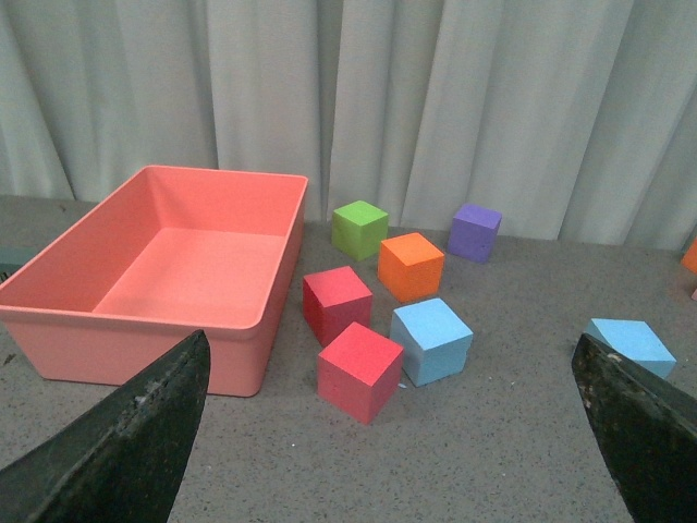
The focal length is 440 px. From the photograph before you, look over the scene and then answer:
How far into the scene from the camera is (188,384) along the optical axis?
0.087m

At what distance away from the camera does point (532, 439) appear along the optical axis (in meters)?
0.403

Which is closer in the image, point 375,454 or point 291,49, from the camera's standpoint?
point 375,454

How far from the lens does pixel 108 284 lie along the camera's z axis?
54.5 centimetres

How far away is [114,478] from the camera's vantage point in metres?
0.066

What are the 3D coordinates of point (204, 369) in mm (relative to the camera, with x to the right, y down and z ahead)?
(-32, 23, 97)

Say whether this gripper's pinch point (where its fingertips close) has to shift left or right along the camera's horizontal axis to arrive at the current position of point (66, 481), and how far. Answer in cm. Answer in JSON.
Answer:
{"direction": "left", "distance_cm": 4.8}

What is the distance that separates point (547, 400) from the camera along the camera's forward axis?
1.454 ft

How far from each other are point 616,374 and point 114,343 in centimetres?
39.7

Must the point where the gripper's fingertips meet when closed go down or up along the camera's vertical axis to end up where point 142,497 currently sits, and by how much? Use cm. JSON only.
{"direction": "down", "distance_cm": 2.1}

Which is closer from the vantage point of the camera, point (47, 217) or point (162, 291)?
point (162, 291)

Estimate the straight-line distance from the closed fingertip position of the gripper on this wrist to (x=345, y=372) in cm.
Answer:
29.4

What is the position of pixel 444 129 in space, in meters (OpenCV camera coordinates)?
(0.142, -0.202, 0.633)

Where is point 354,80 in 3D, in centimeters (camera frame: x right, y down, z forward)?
(1.0, -25.7, 59.2)

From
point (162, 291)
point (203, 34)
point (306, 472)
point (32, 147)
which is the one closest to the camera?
point (306, 472)

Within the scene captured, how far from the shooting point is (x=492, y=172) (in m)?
0.685

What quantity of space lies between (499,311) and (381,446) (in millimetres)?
262

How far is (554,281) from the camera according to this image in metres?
0.629

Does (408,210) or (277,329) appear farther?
(408,210)

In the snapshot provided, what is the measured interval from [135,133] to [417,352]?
58.7 cm

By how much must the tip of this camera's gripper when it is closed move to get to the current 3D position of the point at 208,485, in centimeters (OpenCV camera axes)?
(-12.3, 15.8, 24.9)

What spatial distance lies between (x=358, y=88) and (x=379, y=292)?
0.926 feet

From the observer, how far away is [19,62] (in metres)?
0.634

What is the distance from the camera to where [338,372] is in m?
0.393

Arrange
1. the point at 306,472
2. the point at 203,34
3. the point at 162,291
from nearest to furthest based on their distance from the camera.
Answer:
the point at 306,472
the point at 162,291
the point at 203,34

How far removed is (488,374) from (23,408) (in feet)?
1.512

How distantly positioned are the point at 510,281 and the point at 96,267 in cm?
54.4
